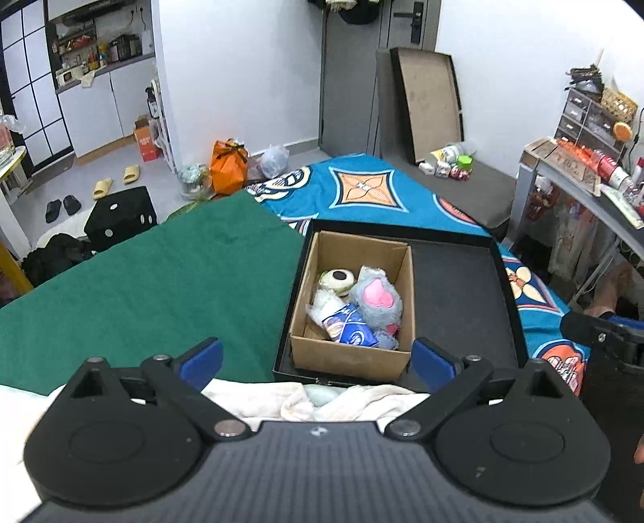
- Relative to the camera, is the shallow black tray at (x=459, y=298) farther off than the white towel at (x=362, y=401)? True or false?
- true
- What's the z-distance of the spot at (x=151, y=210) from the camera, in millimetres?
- 1163 mm
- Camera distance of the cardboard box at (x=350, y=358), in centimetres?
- 34.7 cm
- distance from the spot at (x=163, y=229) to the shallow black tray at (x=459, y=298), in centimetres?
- 64.0 cm
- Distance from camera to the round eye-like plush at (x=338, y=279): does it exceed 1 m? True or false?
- false
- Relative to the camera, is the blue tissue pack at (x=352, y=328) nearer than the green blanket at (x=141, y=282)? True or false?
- true
